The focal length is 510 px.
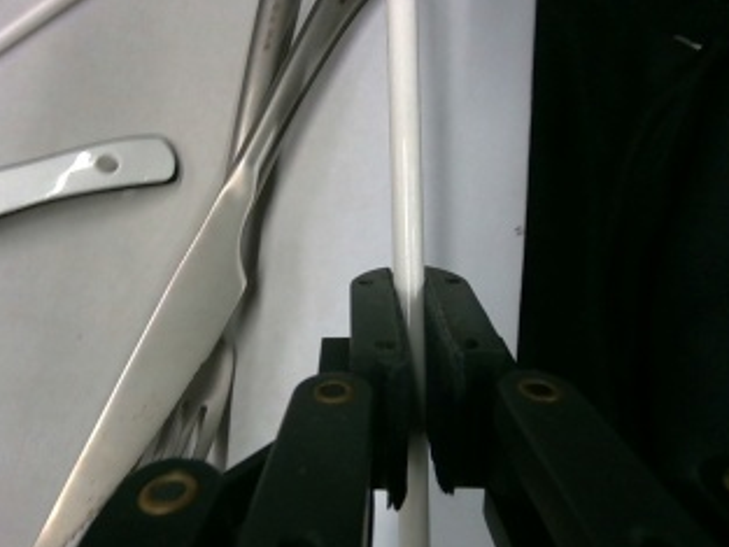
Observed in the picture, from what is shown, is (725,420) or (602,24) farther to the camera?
(602,24)

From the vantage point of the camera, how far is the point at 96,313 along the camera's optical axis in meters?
0.163

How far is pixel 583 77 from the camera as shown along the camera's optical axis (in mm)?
234

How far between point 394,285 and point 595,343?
0.132 m

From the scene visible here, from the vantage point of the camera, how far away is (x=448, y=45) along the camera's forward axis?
0.181m

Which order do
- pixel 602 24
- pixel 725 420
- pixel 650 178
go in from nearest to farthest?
pixel 725 420
pixel 650 178
pixel 602 24

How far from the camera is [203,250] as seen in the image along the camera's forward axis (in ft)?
0.503

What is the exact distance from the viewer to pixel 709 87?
0.751 feet

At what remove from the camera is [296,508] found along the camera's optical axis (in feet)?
0.168

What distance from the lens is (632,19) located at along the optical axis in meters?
0.248

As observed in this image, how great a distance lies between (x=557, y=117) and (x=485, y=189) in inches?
2.97

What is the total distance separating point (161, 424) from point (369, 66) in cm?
13.5

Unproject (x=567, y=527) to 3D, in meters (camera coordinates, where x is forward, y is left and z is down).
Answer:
(0.051, -0.021, 0.026)

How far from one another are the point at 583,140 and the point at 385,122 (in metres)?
0.105

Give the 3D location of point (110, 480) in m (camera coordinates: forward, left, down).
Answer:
(0.138, 0.070, 0.057)

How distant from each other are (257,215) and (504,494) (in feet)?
0.403

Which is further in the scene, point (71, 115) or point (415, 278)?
point (71, 115)

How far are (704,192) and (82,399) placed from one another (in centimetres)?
25.2

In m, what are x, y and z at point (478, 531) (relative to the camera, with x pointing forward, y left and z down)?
(0.162, -0.037, 0.084)

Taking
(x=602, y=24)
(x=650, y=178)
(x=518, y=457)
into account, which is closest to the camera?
(x=518, y=457)

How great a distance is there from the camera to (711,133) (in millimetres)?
220

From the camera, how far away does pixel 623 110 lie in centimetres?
23.2

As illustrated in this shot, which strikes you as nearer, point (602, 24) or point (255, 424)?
point (255, 424)
